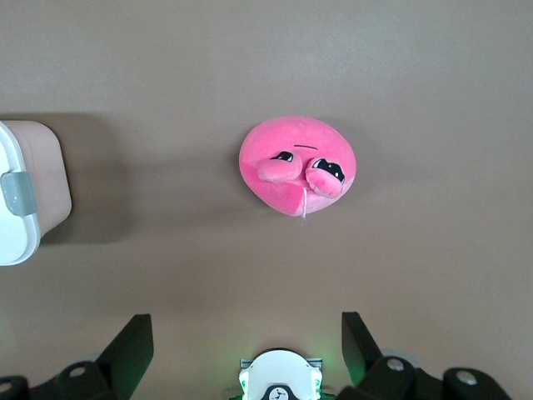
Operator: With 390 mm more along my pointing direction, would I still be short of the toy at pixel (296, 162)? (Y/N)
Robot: N
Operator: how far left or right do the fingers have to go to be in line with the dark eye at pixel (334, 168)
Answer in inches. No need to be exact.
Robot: Right by 4 in
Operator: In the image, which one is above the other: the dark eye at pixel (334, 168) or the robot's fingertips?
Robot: The dark eye at pixel (334, 168)
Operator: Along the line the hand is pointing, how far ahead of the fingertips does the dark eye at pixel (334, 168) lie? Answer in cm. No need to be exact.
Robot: 28 cm
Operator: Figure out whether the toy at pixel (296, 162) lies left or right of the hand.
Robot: Right
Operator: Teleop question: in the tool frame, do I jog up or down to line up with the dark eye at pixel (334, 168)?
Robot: Up
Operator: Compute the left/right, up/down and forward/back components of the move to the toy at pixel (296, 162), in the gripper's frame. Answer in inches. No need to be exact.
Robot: Right by 2 in, up by 3 in, forward by 11 in
